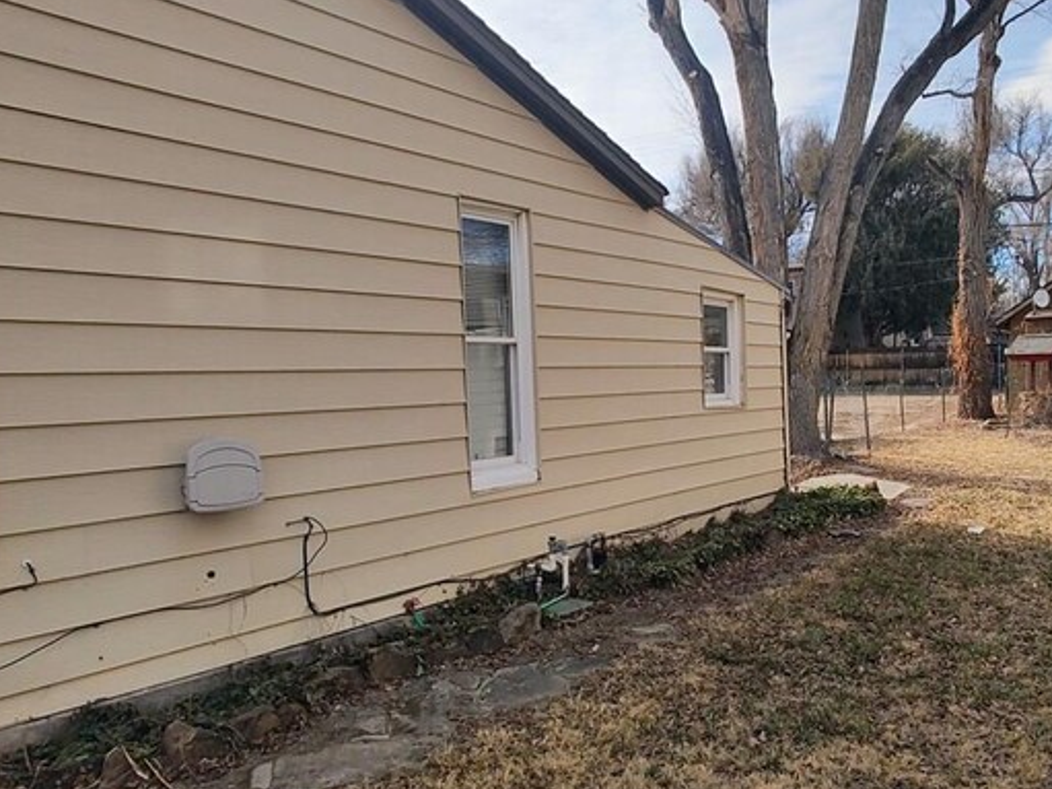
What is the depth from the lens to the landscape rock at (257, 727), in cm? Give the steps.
Edge pixels: (235, 735), (280, 716)
Physical size parallel to the image plane ≈ 19.9 cm
Apparent size = √((280 − 235)² + (735 − 716)²) = 49 px
Focal length ≈ 830 px
Distance = focal length × physical size ÷ apparent size = 830 × 19.9 ÷ 49 = 337.1 cm
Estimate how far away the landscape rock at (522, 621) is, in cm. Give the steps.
Edge pixels: (497, 624), (541, 624)
Physical size parallel to the image plane ≈ 24.8 cm
Apparent size = 541 − 497 = 44 px
Distance = focal length × physical size ÷ apparent size = 830 × 24.8 ÷ 44 = 467.8 cm
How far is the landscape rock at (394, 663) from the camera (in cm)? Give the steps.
Edge pixels: (366, 666), (417, 666)
Physical size parallel to the image plane ≈ 24.7 cm
Apparent size = 417 − 366 = 51 px
Distance = focal length × physical size ÷ apparent size = 830 × 24.7 ÷ 51 = 402.0 cm
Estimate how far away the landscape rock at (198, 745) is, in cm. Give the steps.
Edge pixels: (161, 745), (227, 745)
Physical size parallel to the image plane ≈ 24.8 cm
Apparent size = 227 − 161 = 66 px
Distance = focal length × physical size ÷ apparent size = 830 × 24.8 ÷ 66 = 311.9 cm
